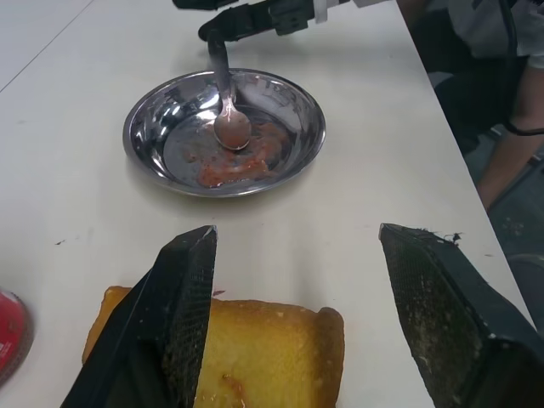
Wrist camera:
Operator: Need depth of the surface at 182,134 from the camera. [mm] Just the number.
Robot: 250
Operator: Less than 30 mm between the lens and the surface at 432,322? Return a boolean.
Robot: false
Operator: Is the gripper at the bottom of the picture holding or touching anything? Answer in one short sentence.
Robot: Its two dark fingers are open with nothing clearly held between them, though the left one overlaps a yellow-brown piece that looks like bread, and I can't tell if they touch.
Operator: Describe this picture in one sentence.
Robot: On a white table, a second robotic gripper holds a spoon in a shiny metal bowl with some reddish sauce, while a yellow-brown piece that looks like bread lies near the dark gripper fingers in the foreground.
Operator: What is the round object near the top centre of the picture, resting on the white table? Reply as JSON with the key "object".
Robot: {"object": "metal bowl"}
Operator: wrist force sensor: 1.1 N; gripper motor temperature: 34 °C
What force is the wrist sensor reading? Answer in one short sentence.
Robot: The wrist force sensor reads 1.1 N.
